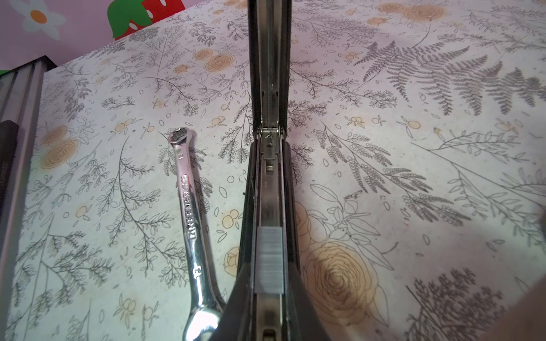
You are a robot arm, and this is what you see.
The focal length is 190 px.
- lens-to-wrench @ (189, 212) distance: 13.5 cm
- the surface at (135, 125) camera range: 21.2 cm
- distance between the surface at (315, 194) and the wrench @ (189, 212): 8.9 cm
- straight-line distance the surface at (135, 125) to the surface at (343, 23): 28.7 cm
